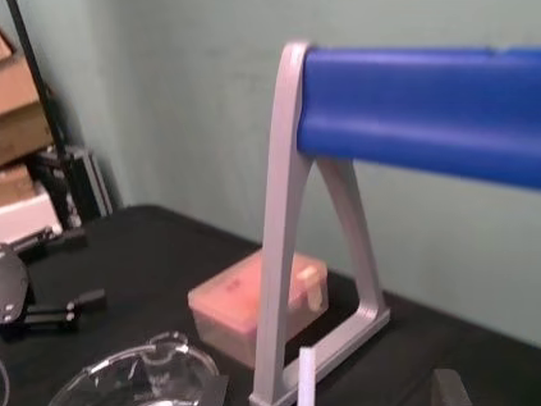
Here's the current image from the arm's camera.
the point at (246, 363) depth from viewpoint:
0.457 m
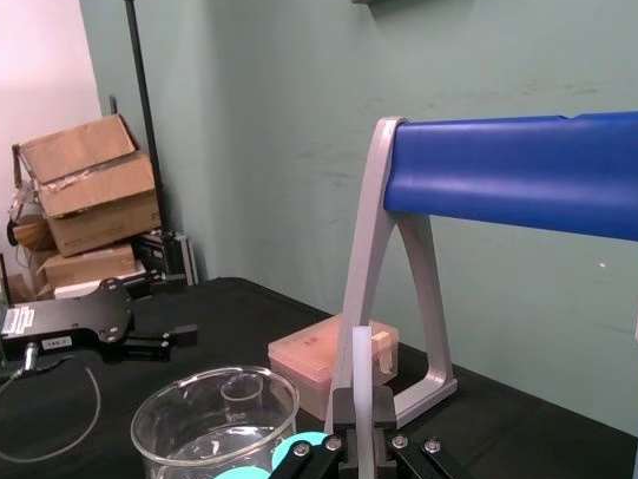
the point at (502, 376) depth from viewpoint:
0.787 m
